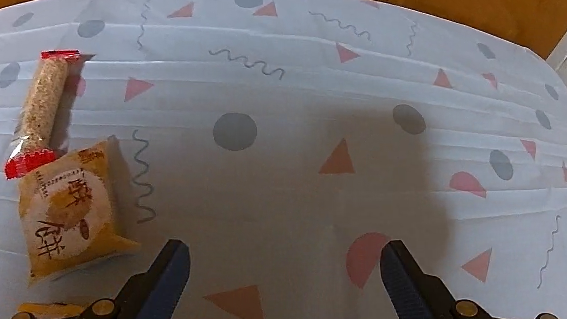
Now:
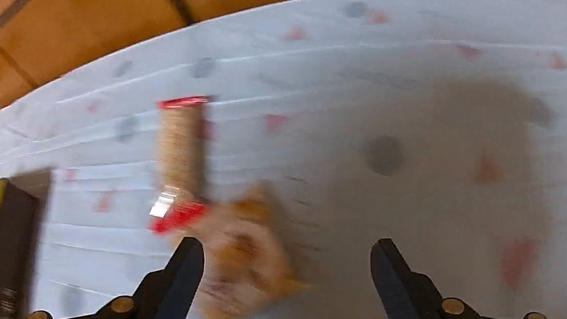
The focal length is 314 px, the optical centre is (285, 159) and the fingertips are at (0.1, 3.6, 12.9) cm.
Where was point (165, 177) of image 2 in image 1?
[25, 120]
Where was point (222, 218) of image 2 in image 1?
[65, 165]
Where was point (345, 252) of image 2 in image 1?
[175, 218]
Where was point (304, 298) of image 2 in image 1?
[130, 259]
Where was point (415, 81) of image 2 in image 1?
[283, 70]
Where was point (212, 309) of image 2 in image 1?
[38, 253]
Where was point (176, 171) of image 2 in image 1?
[35, 115]
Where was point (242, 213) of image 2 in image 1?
[83, 163]
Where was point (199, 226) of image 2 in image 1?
[44, 171]
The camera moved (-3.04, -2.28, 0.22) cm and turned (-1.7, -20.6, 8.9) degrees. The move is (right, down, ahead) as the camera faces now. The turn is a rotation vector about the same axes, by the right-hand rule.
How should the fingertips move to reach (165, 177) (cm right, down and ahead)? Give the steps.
Same point in image 1: (25, 120)
Lens distortion: noticeable, but triangulation still works here
Without the rotation = (25, 120) rotated by (1.7, 20.6, -8.9) degrees = (173, 144)
Parallax in y = 144 - 177 = -33 px
Pixels from centre = 144 - 159 = -15 px
Depth = (focal length * move down - pixels from centre * move ahead) / parallax = (314 * (-2.28) - (-15) * 0.22) / (-33) = (-715.92 - (-3.3)) / (-33) = -712.62 / (-33) = 21.6 cm
Right of the camera ~ -8.7 cm
Down from the camera ~ 1.3 cm
Offset = (right, down, depth) - fingertips = (-8.7, 1.3, 21.6) - (0.1, 3.6, 12.9) = (-8.8, -2.3, 8.7) cm
Between the fingers? no
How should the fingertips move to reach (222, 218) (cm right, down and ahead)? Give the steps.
Same point in image 1: (65, 165)
Lens distortion: too large to triangulate
Depth ~ 19.9 cm
Right of the camera = (x - centre x) * depth / focal length = (222 - 285) * 19.9 / 314 = -4.0 cm
Down from the camera = (y - centre y) * depth / focal length = (218 - 159) * 19.9 / 314 = 3.7 cm
Offset = (right, down, depth) - fingertips = (-4.0, 3.7, 19.9) - (0.1, 3.6, 12.9) = (-4.1, 0.1, 7.0) cm
Between the fingers? no
